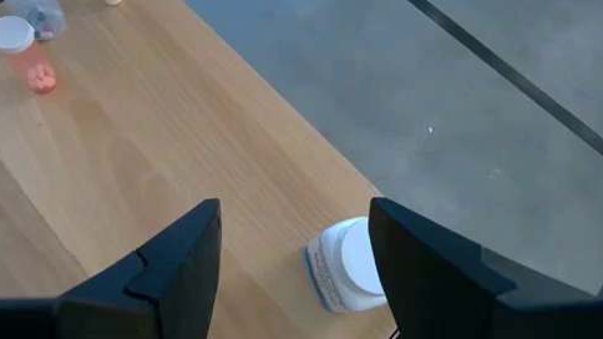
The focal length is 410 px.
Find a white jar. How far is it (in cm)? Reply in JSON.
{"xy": [339, 257], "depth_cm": 21.1}
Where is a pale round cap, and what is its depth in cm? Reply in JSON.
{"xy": [10, 33], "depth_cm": 26.2}
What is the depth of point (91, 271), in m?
0.27
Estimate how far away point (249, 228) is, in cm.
29.0
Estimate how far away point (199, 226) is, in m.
0.09
